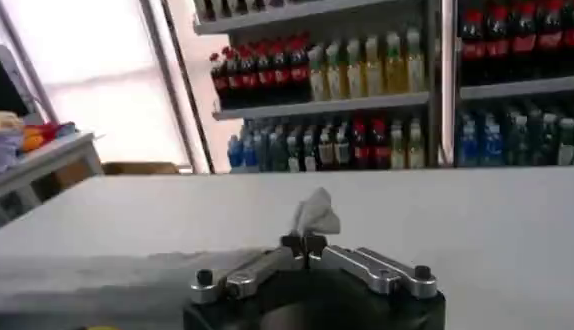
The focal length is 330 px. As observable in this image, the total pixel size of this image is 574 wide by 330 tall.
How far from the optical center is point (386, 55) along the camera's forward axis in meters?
1.207

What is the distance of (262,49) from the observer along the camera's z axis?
1380 mm

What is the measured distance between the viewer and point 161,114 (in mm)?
2336

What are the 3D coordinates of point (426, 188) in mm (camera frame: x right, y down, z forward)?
(206, 35, 484)

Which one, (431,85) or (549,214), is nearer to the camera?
(549,214)

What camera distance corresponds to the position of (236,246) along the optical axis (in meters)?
0.442

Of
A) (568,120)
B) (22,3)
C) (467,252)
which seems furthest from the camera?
(22,3)

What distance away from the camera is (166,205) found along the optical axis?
59.4 cm

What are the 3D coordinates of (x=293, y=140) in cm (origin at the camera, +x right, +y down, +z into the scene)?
(2.8, -10.4, 142.6)

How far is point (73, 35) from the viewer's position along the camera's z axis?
229.3cm

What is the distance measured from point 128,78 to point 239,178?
2.027 metres

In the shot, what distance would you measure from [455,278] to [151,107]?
92.97 inches

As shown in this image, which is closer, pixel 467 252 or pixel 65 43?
pixel 467 252

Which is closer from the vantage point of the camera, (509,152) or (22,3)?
(509,152)

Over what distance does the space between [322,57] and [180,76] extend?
3.938ft

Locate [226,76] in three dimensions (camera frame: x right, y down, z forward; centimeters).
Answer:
(-25.6, -37.4, 141.7)

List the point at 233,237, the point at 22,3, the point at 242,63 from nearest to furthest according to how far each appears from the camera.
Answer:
the point at 233,237 → the point at 242,63 → the point at 22,3

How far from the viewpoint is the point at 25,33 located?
2.421 meters

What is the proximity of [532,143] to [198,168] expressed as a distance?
196.7cm

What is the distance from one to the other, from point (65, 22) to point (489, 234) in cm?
276.5

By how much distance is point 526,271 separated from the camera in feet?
1.029

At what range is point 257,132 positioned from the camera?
62.60 inches

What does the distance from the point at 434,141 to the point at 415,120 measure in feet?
0.549
